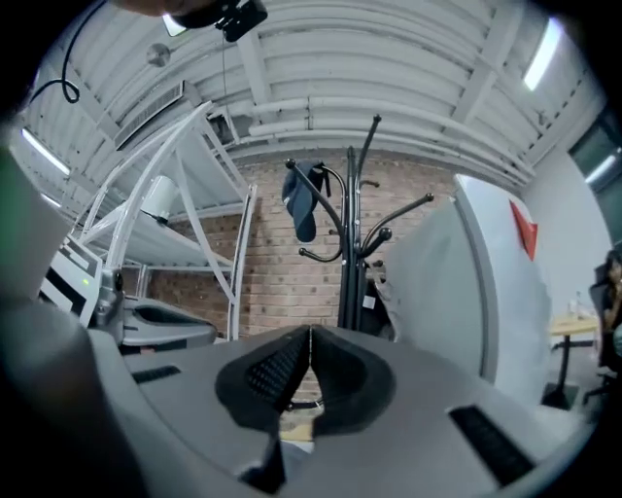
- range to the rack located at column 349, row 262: 319 millimeters
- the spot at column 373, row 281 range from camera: 343 millimeters
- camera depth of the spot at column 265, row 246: 868 millimeters
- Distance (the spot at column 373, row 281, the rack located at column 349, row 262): 90 millimeters
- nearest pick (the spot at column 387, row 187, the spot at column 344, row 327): the spot at column 344, row 327
